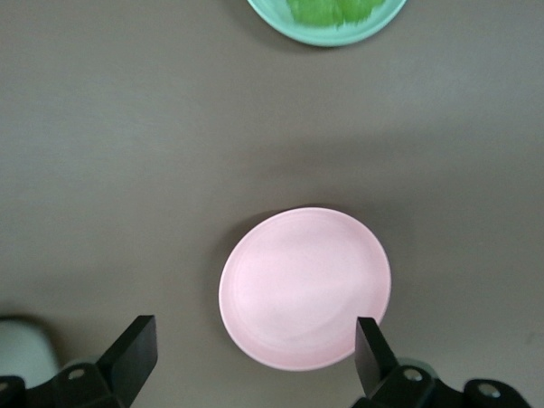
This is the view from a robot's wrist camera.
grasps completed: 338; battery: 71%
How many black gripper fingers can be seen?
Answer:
Two
Give the depth of the surface at (205,369) relative to the camera. Reply in plain English.
Answer:
The distance between the lens and the surface at (205,369) is 16.2 inches.
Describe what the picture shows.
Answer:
A robot gripper's two black fingers are above a grey surface with an empty round plate, and there are partly visible dishes at the top and left edges.
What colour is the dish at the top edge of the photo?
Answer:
Mint green
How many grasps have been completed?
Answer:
338 grasps have been completed.
Say the depth of the surface at (426,164). Reply in plain English.
Answer:
The camera depth at the surface at (426,164) is 15.7 inches.
